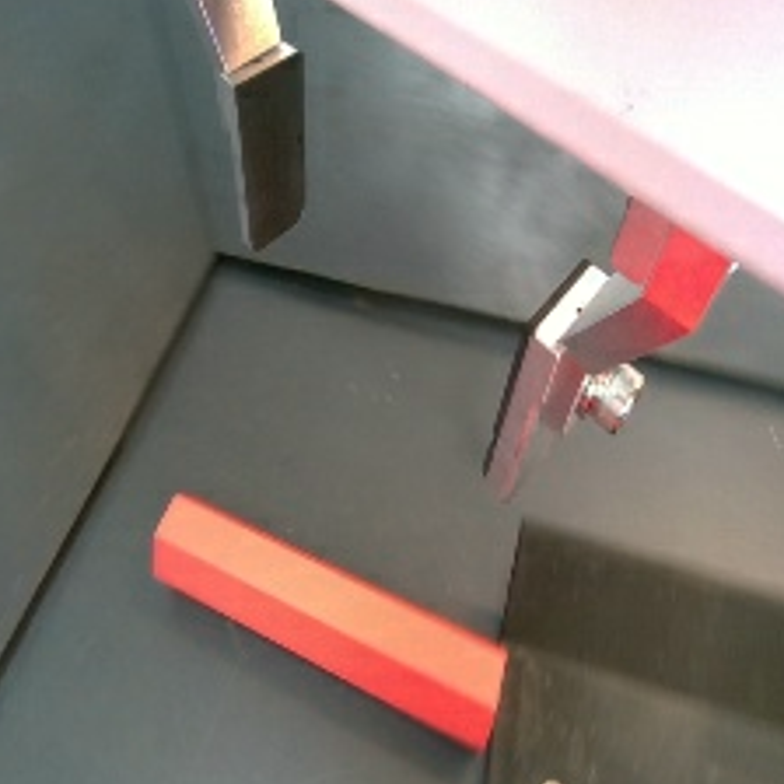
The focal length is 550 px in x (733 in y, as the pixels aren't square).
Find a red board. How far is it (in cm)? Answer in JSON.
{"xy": [435, 673], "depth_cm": 20.5}
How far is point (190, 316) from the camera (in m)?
0.343
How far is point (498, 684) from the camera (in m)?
0.202
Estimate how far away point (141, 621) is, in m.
0.249
